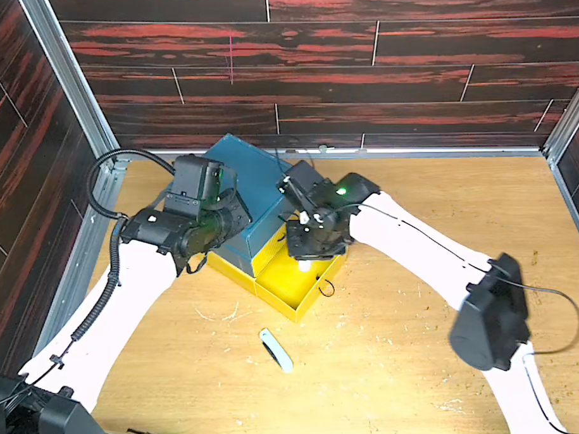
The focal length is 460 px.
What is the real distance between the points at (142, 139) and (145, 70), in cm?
23.9
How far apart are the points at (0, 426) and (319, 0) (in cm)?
84.3
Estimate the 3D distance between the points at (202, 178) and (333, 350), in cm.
47.1
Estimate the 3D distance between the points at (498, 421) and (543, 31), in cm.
77.8
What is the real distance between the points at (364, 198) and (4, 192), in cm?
67.4
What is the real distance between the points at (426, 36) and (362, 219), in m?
0.551
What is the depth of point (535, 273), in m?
1.008
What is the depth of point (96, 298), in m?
0.481
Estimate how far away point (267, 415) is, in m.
0.833
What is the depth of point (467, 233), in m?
1.087
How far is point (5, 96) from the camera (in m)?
0.855
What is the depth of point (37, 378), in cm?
42.0
